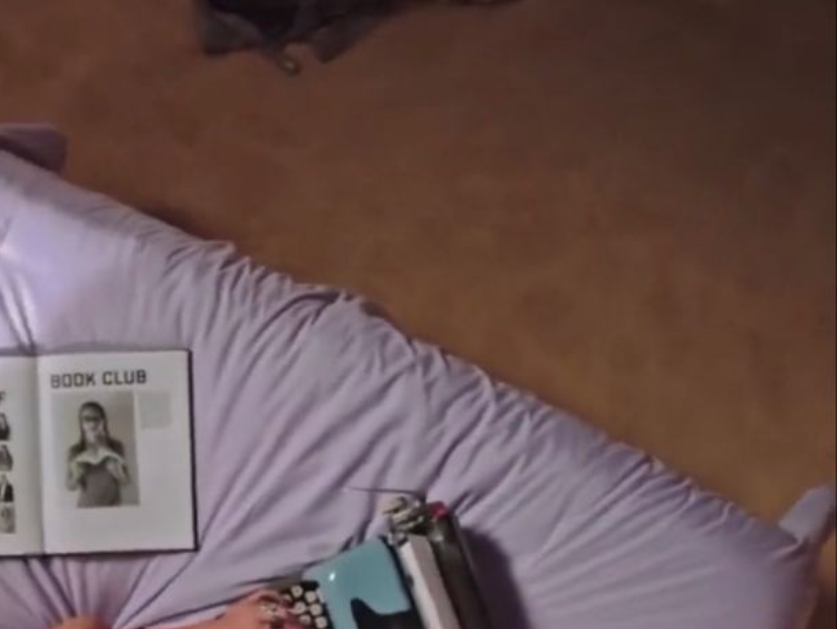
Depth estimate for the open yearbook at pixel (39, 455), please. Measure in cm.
Approximately 329.6 centimetres.
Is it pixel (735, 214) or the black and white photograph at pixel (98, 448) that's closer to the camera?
The black and white photograph at pixel (98, 448).
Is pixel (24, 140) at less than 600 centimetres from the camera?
Yes.
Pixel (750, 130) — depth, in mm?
Approximately 3877 millimetres.
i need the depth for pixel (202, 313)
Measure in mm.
Approximately 3284 millimetres.
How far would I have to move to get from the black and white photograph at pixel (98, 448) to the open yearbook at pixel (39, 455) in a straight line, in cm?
Approximately 8.6 centimetres.
